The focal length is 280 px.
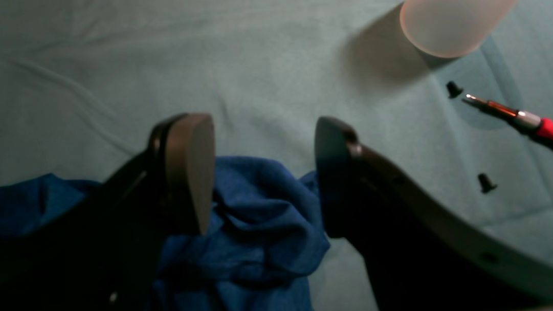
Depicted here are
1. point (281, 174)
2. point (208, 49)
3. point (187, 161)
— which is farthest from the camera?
point (208, 49)

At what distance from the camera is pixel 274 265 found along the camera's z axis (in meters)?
0.180

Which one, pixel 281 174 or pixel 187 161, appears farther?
pixel 281 174

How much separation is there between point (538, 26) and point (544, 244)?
0.697ft

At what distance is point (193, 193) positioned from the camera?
85mm

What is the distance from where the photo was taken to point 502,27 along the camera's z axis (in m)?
0.284

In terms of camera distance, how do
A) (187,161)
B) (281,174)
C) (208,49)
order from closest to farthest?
(187,161)
(281,174)
(208,49)

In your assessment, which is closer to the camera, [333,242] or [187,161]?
[187,161]

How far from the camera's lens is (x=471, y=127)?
0.829 ft

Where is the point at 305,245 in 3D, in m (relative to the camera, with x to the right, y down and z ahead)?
(0.018, 0.055, 0.175)

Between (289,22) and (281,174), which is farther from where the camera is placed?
(289,22)

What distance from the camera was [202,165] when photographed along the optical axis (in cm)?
9.6

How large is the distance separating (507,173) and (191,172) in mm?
271

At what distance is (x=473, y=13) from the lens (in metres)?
0.226

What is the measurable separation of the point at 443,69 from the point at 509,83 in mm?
61

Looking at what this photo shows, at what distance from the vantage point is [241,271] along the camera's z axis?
0.188 metres

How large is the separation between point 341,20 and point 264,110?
0.407 feet

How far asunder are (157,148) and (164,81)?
0.622 feet

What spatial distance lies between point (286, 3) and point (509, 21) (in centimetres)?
22.4

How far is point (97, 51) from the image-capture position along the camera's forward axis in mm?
251

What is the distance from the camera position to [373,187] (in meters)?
0.078

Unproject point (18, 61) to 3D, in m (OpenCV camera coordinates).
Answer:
(-0.239, -0.087, 0.244)

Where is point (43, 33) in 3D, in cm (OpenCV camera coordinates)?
(-22.3, -11.7, 25.3)
